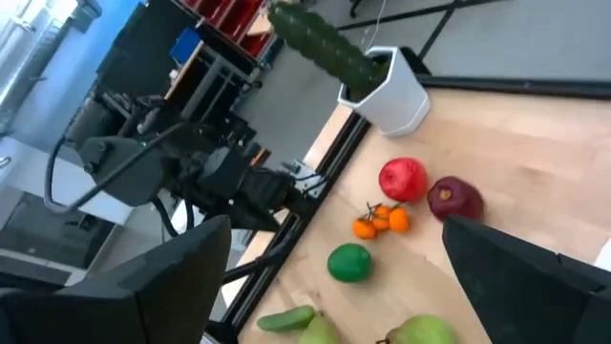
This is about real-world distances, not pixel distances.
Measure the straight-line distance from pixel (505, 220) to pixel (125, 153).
Just about 471 mm.
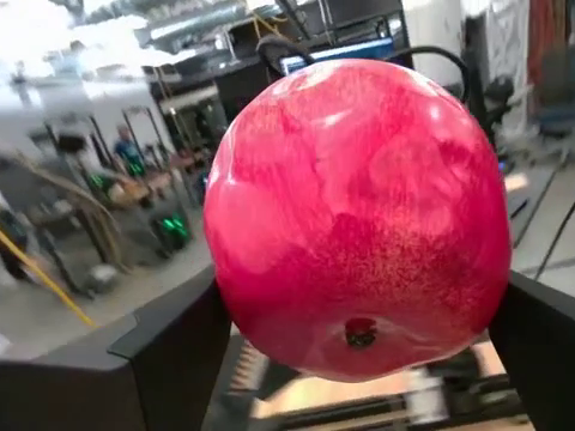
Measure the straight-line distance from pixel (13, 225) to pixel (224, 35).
Just about 3325 mm.
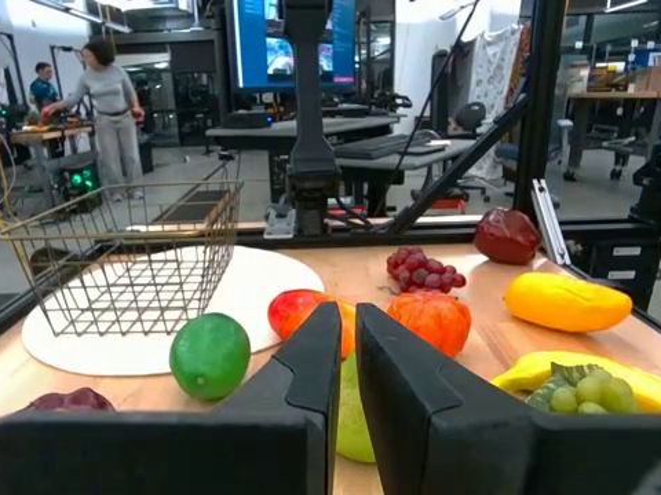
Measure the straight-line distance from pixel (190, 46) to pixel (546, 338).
Just about 5634 mm.
